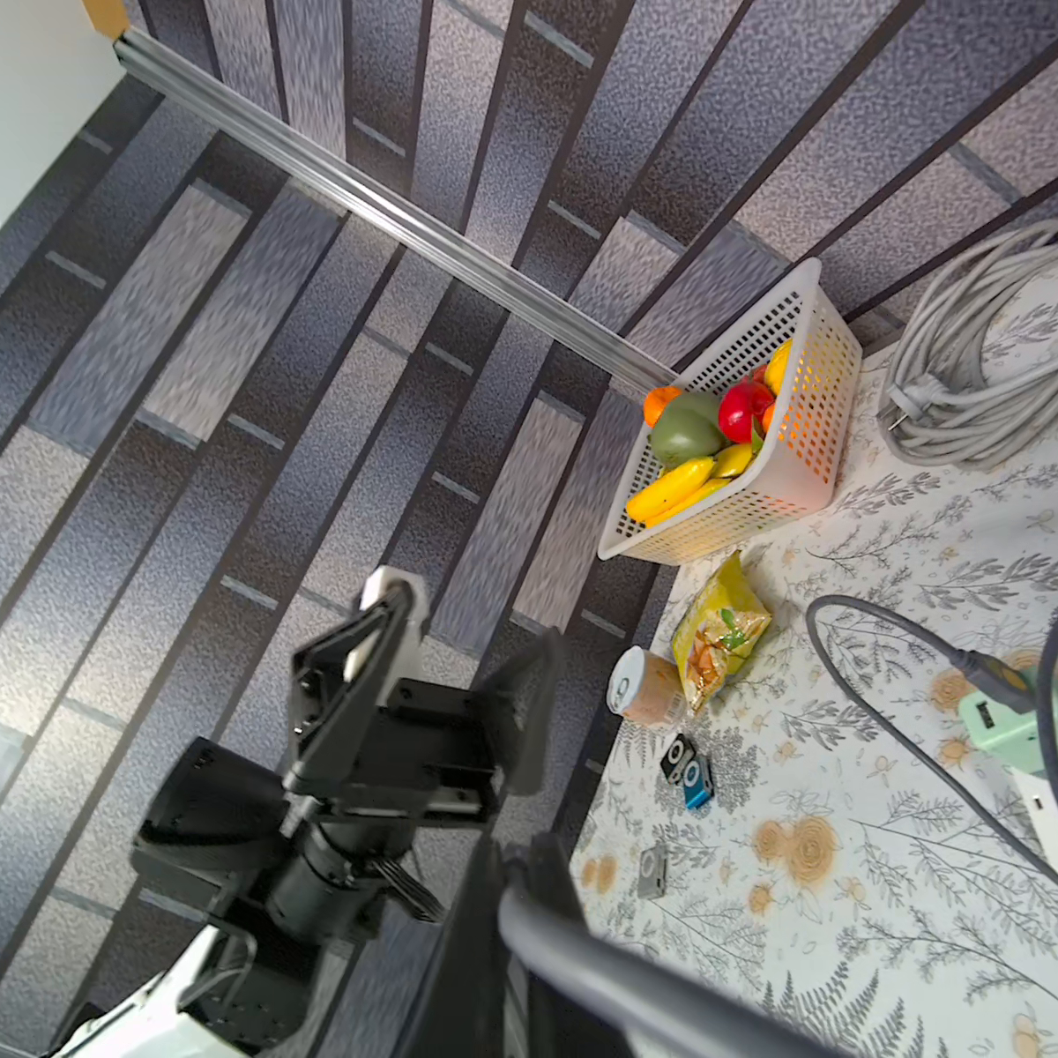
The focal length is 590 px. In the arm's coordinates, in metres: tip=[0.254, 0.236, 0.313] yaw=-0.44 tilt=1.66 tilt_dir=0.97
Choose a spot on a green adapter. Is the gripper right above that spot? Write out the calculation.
Green adapter: pixel (996, 714)
Going straight down, the gripper lands: right of the picture
Error right in the picture: about 0.046 m, after correcting for the viewing angle (in raw pixels, the point is left of the landing spot)
Error up in the picture: about 0.170 m
Picture right, in the arm's axes = (cos(yaw), sin(yaw)) = (cos(-0.44), sin(-0.44)) = (0.905, -0.426)
Picture up, in the arm's axes = (-sin(yaw), cos(yaw)) = (0.426, 0.905)
Move = error right * picture right + error up * picture up = 0.046 * (0.905, -0.426) + 0.170 * (0.426, 0.905) = (0.114, 0.134) m
Target = tip + move = (0.254, 0.236) + (0.114, 0.134) = (0.368, 0.370) m
Length of the move = sqrt(0.114^2 + 0.134^2) = 0.176 m
Lined up (within 0.02 m)? 0.176 >= 0.02, so no
